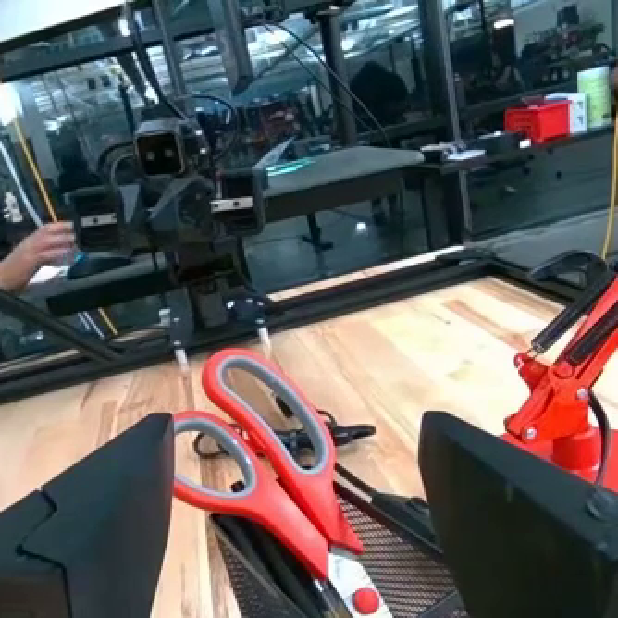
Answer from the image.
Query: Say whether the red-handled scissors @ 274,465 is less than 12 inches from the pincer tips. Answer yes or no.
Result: yes
